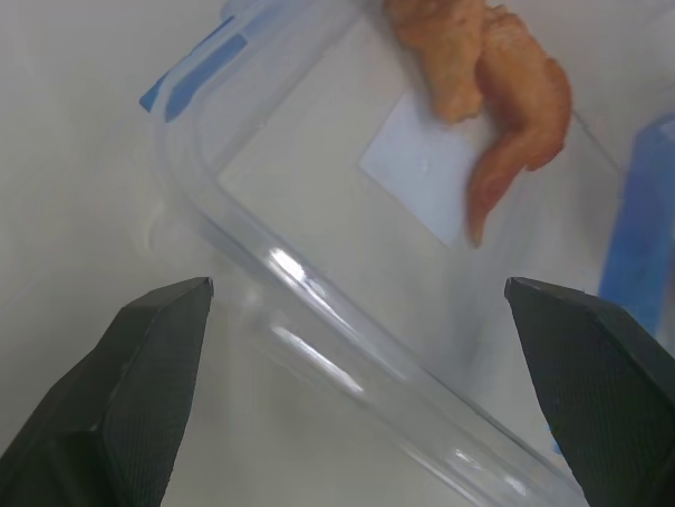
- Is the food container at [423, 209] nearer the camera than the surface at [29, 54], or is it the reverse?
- the surface at [29, 54]
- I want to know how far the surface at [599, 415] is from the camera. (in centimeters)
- 6.8cm
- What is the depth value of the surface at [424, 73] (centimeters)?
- 16.3cm
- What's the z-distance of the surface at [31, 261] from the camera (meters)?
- 0.096m
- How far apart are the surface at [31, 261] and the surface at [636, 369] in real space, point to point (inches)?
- 4.6in
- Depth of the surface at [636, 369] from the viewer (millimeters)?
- 62mm
